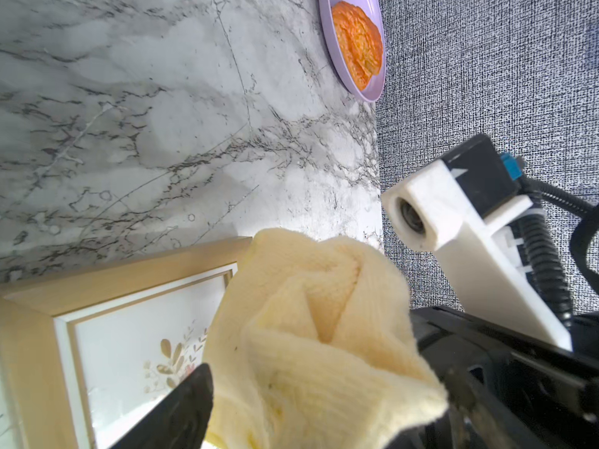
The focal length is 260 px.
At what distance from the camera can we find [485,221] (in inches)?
3.91

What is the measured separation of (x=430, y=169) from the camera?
96mm

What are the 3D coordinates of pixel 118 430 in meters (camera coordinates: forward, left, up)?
(0.170, 0.111, -0.120)

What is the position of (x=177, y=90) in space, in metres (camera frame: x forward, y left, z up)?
(0.194, 0.085, 0.089)

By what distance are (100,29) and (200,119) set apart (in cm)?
6.7

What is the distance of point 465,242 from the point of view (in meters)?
0.101

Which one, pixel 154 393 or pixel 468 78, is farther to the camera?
pixel 468 78

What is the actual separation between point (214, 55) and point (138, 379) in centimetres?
22.7

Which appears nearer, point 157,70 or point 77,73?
point 77,73

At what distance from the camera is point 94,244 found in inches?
6.28

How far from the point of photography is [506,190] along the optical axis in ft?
0.332

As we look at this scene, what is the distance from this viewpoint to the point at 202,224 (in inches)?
8.27

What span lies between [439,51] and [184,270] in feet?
1.871

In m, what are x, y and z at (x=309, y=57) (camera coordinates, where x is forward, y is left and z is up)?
(0.317, -0.014, 0.189)

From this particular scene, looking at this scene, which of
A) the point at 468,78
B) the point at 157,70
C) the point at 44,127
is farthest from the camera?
the point at 468,78

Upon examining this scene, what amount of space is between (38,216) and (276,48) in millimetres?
237

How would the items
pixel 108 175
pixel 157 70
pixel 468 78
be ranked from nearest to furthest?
pixel 108 175
pixel 157 70
pixel 468 78

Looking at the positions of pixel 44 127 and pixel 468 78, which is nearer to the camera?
pixel 44 127

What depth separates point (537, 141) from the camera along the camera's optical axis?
0.417 meters

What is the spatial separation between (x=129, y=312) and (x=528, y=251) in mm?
216

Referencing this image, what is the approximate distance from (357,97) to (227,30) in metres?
0.218

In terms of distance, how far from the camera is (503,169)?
10.2 centimetres

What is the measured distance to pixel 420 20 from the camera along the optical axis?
1.615 feet
